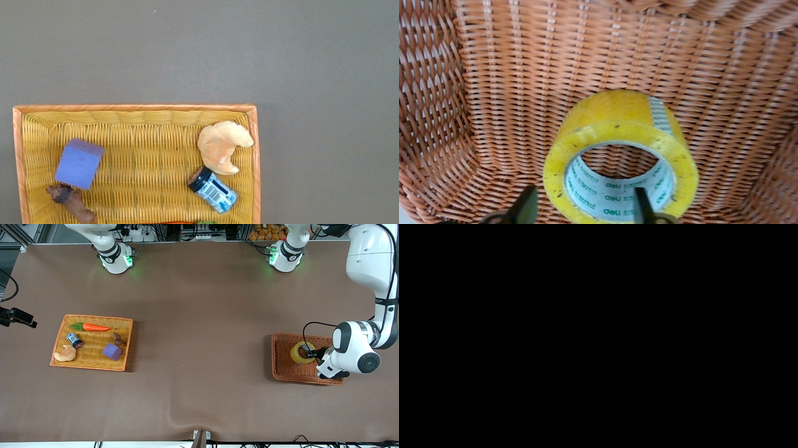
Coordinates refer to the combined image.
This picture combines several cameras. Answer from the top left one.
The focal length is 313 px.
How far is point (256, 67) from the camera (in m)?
0.554
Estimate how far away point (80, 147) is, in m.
0.520
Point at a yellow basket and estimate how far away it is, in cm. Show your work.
Position in the image: (29, 187)
Opposite edges: (20, 189), (260, 188)
Size in pixels = √((260 − 20)² + (189 − 188)²) = 240 px
Actual size ≈ 39.4 cm
Distance = focal length × actual size / size in pixels = 313 × 39.4 / 240 = 51.4 cm
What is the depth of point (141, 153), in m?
0.566
